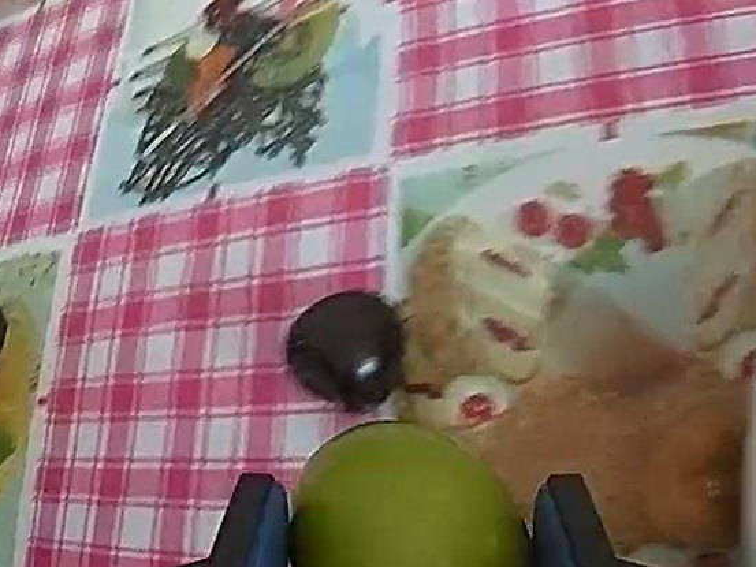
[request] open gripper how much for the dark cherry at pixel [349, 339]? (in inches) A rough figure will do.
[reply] 1 in.
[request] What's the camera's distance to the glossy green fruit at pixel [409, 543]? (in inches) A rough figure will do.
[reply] 4 in.
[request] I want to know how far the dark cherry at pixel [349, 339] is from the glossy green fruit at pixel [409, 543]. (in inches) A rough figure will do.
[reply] 3 in.
